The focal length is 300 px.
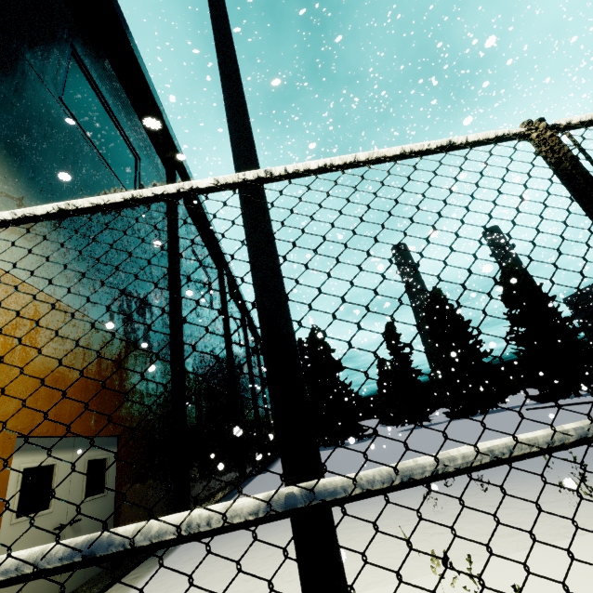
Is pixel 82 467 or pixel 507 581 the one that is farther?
pixel 82 467

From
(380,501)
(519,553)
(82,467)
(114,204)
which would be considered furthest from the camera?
(380,501)

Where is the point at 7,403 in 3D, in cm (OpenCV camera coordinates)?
(-441, 164, 454)

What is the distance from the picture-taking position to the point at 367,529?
5317 mm

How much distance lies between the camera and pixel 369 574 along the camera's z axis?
3719 millimetres

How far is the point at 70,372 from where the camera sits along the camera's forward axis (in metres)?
5.95

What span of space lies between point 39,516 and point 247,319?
30.4m

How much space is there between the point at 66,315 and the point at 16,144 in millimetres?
3390

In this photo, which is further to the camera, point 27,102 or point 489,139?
point 27,102

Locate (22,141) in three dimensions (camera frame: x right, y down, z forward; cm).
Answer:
(-541, -306, 587)

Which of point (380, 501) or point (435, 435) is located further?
point (435, 435)

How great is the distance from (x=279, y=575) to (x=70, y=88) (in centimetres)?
1200

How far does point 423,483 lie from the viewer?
1094mm

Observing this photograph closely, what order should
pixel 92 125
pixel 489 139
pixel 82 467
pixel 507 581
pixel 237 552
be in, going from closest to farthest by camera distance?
pixel 489 139
pixel 507 581
pixel 237 552
pixel 82 467
pixel 92 125

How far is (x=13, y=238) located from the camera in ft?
17.1

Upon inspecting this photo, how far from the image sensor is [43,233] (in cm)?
594

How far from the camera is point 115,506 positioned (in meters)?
6.70

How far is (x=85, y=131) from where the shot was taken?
8531mm

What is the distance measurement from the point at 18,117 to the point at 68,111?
216 centimetres

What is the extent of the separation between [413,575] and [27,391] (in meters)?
6.22

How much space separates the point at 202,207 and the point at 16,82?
12022 mm

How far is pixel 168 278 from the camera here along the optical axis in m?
12.6

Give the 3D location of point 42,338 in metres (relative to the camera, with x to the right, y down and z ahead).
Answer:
(-4.64, 0.77, 5.43)
